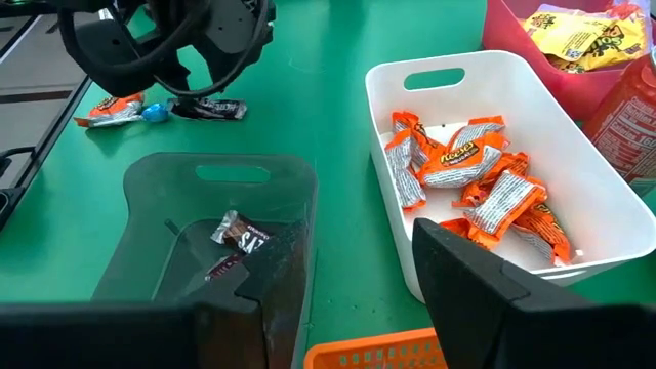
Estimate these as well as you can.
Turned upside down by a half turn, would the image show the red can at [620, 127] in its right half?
No.
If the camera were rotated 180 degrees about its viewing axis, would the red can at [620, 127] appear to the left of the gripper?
Yes.
